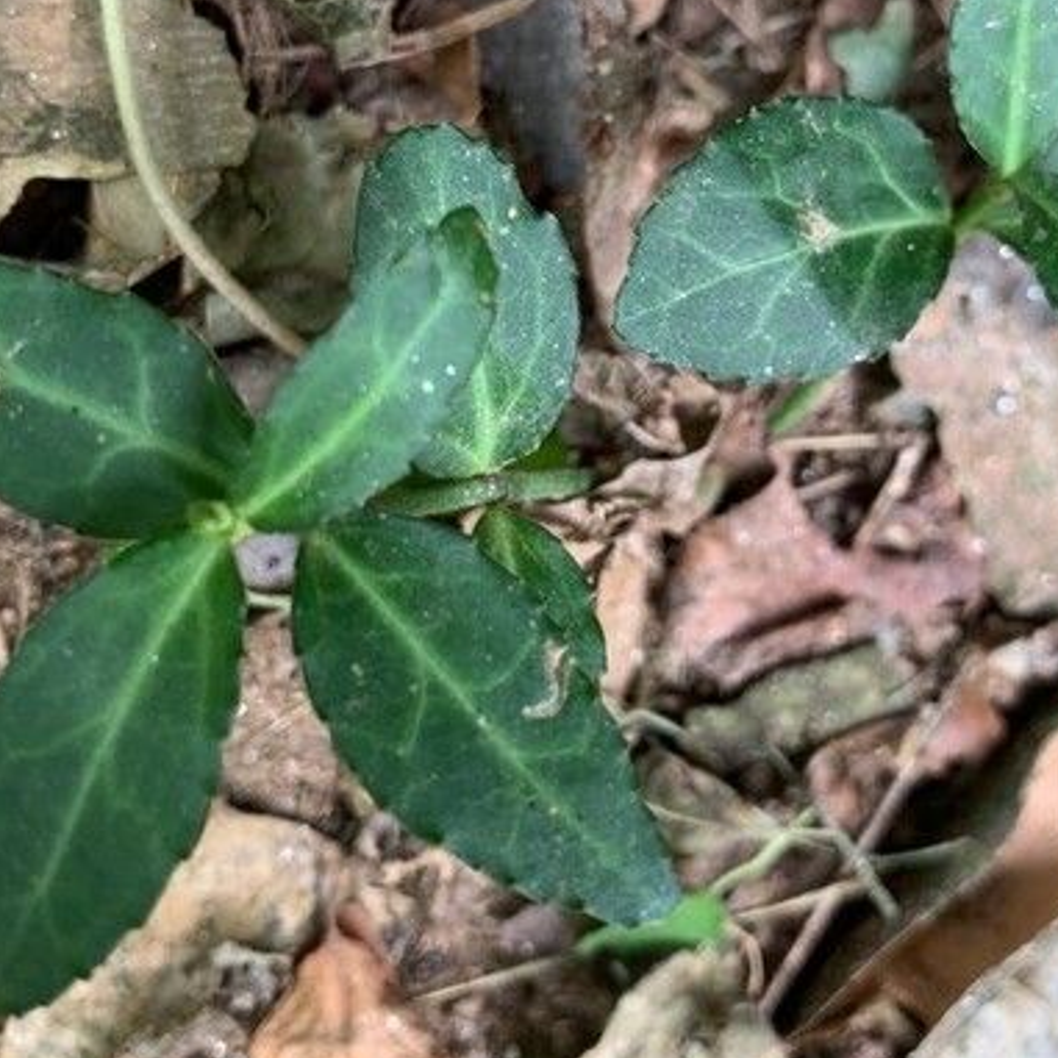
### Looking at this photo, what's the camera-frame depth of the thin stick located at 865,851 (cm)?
approximately 22.5 centimetres

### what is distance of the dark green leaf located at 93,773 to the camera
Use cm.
approximately 17.0 centimetres

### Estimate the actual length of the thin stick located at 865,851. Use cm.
approximately 2.7 centimetres

